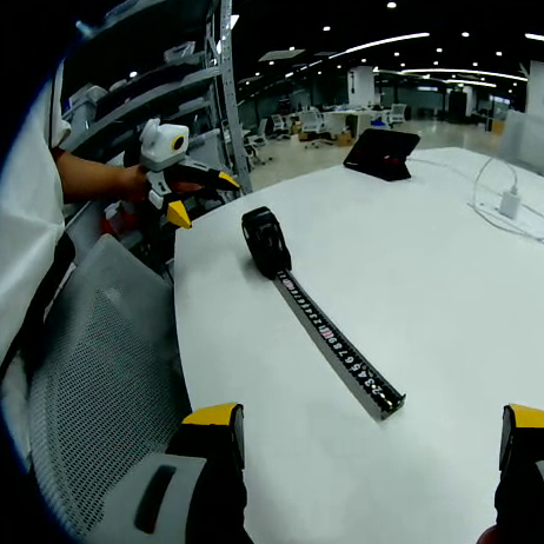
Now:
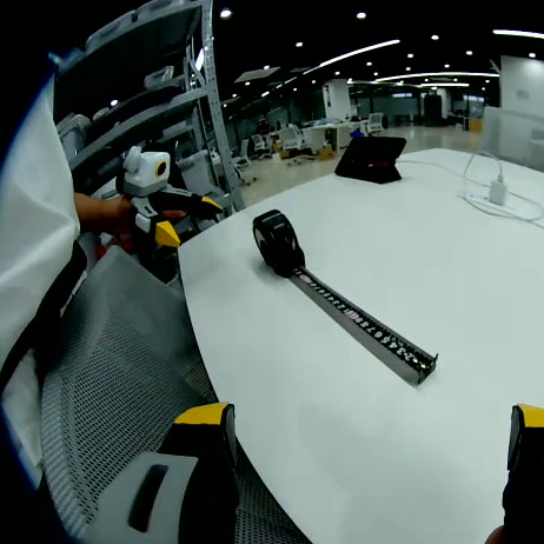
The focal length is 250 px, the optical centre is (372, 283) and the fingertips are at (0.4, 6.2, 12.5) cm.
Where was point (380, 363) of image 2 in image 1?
[348, 391]
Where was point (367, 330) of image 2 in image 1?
[339, 353]
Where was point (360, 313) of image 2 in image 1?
[335, 332]
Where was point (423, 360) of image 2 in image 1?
[391, 396]
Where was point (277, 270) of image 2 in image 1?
[262, 270]
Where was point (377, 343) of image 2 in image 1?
[346, 370]
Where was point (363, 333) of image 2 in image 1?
[334, 356]
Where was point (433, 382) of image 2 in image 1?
[400, 417]
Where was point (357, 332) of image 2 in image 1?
[329, 354]
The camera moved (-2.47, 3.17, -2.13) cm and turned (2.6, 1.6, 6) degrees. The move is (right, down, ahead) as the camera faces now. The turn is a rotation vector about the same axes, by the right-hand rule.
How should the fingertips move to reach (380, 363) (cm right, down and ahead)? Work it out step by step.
Same point in image 1: (348, 391)
Lens distortion: too large to triangulate
Depth ≈ 22.4 cm
Right of the camera ≈ 0.8 cm
Down from the camera ≈ 7.4 cm
Offset = (right, down, depth) - fingertips = (0.8, 7.4, 22.4) - (0.4, 6.2, 12.5) = (0.4, 1.2, 9.9) cm
Is that point where the fingertips would close? no
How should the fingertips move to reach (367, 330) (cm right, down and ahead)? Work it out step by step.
Same point in image 1: (339, 353)
Lens distortion: small
Corrected for the turn = (339, 353) rotated by (-2.6, -1.6, -6) degrees = (340, 369)
Shift in y = 369 - 330 = 39 px
Pixels from centre = 369 - 283 = 86 px
Depth = (focal length · move down - pixels from centre · move ahead) / shift = (250 · 3.17 - 86 · (-2.13)) / 39 = (792.5 - (-183.18)) / 39 = 975.68 / 39 = 25.0 cm
Right of the camera = (x - centre x) · depth / focal length = (367 - 372) · 25.0 / 250 = -0.5 cm
Down from the camera = (y - centre y) · depth / focal length = (330 - 283) · 25.0 / 250 = 4.7 cm
Offset = (right, down, depth) - fingertips = (-0.5, 4.7, 25.0) - (0.4, 6.2, 12.5) = (-0.9, -1.5, 12.5) cm
Is that point where the fingertips would close? no
